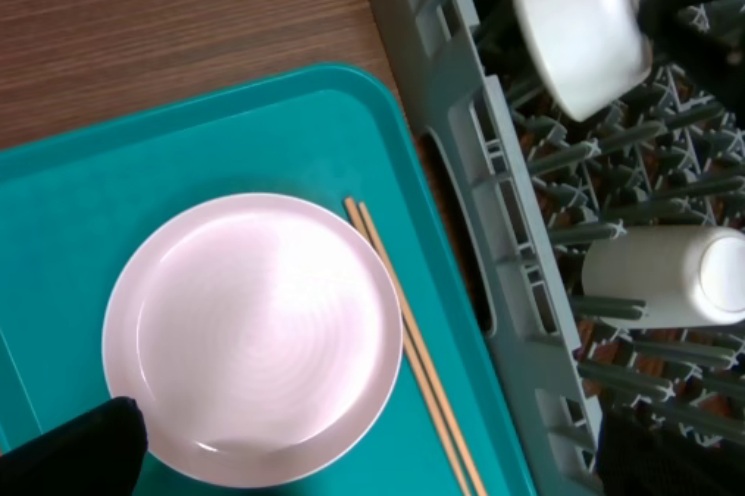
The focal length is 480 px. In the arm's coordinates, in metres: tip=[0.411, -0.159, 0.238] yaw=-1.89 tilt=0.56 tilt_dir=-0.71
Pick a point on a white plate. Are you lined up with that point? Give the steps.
White plate: pixel (252, 348)
Going straight down, the gripper lands at: (289, 325)
Offset right in the image ≈ -0.025 m
Offset up in the image ≈ -0.014 m
Image right, in the arm's axes = (cos(yaw), sin(yaw)) = (cos(-1.89), sin(-1.89)) = (-0.314, -0.949)
Image up, in the arm's axes = (-sin(yaw), cos(yaw)) = (0.949, -0.314)
Move = offset right × image right + offset up × image up = -0.025 × (-0.314, -0.949) + (-0.014) × (0.949, -0.314) = (-0.005, 0.028) m
New position = tip + move = (0.411, -0.159) + (-0.005, 0.028) = (0.406, -0.131) m
Length of the move = √((-0.005)² + 0.028²) = 0.028 m
Lined up (within 0.02 m)? 0.028 ≥ 0.02, so no
